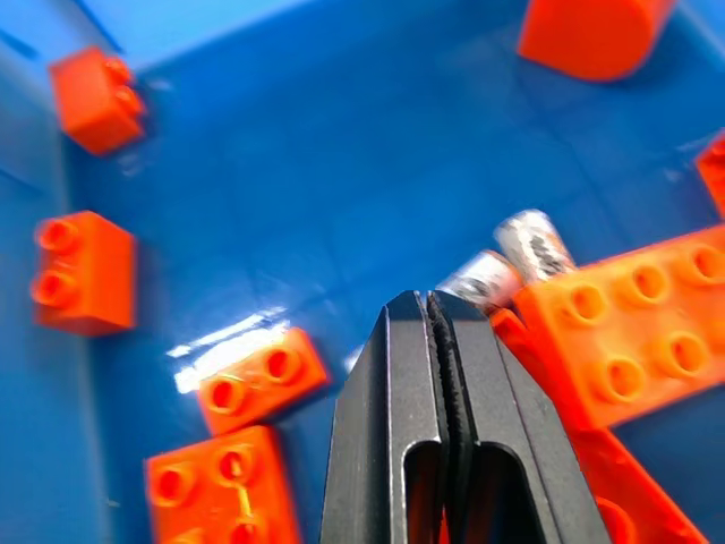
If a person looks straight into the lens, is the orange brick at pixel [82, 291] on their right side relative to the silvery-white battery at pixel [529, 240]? yes
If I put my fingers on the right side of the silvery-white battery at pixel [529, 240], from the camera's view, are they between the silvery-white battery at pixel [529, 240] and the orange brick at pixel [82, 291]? no
